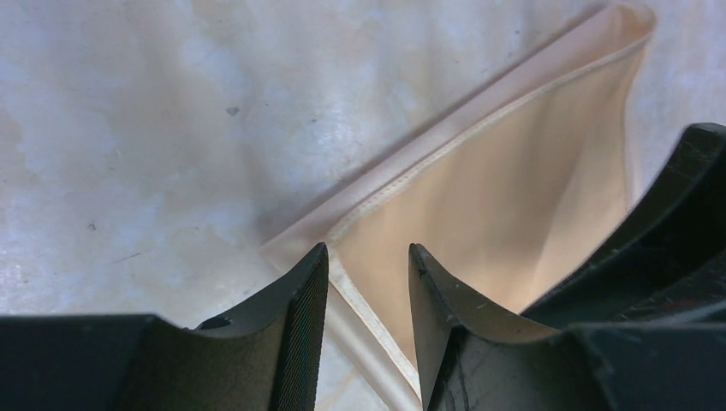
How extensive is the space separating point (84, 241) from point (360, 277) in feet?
0.37

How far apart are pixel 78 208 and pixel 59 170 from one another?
0.54 inches

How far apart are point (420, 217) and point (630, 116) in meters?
0.19

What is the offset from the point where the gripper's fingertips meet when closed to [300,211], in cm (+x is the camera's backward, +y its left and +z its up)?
(-1.5, 3.1, 1.7)

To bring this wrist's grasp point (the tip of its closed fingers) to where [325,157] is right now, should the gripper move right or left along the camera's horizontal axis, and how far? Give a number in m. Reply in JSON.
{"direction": "left", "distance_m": 0.019}

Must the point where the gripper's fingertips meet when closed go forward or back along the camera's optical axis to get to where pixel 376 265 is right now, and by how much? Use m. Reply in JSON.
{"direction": "forward", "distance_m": 0.039}

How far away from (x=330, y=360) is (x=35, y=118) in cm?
15.7

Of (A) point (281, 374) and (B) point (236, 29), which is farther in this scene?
(B) point (236, 29)

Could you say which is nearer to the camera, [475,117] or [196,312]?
[196,312]

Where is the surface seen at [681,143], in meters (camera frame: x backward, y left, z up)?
(-0.162, -0.138, 0.028)

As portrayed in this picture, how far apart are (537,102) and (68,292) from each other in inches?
9.24

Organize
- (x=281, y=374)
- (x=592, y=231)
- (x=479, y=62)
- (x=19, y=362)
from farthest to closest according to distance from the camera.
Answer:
(x=592, y=231)
(x=479, y=62)
(x=281, y=374)
(x=19, y=362)

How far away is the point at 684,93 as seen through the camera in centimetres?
28.9

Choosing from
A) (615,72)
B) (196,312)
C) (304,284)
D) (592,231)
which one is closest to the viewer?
(304,284)

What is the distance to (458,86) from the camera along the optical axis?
0.613ft

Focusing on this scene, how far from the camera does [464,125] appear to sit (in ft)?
0.62

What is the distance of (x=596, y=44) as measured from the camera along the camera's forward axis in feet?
0.73

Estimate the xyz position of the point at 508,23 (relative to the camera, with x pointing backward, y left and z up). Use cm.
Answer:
(-19.2, -7.3, 9.5)

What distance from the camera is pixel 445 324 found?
2.94 inches

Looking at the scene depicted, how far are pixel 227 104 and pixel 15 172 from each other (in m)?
0.07

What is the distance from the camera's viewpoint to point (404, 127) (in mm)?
178

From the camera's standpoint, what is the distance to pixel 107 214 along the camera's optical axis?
0.427 ft

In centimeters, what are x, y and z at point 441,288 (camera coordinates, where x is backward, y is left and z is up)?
(-9.7, -1.9, -2.2)

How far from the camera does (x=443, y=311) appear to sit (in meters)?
0.08

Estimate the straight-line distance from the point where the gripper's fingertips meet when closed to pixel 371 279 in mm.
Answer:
43

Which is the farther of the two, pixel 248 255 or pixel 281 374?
pixel 248 255

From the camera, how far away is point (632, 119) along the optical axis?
0.27 m
